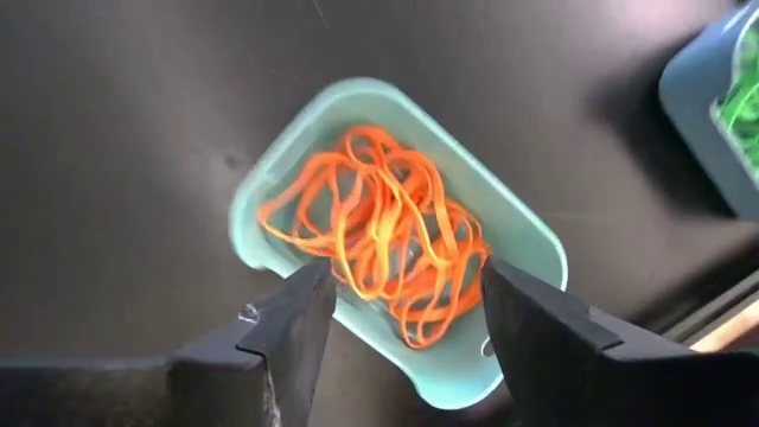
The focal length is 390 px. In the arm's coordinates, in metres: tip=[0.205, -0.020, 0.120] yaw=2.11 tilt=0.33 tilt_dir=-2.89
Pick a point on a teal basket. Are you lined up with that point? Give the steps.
Teal basket: pixel (267, 183)
Where the gripper would land: (378, 237)
Offset right in the image ~ -0.058 m
Offset up in the image ~ 0.030 m
Image right, in the arm's axes = (cos(yaw), sin(yaw)) = (cos(2.11), sin(2.11)) = (-0.513, 0.858)
Image up, in the arm's axes = (-sin(yaw), cos(yaw)) = (-0.858, -0.513)
Move = offset right * image right + offset up * image up = -0.058 * (-0.513, 0.858) + 0.030 * (-0.858, -0.513) = (0.004, -0.065) m
New position = tip + move = (0.205, -0.020) + (0.004, -0.065) = (0.209, -0.085) m
Length of the move = sqrt(0.004**2 + (-0.065)**2) = 0.065 m
Lined up (within 0.02 m)? 0.065 >= 0.02, so no
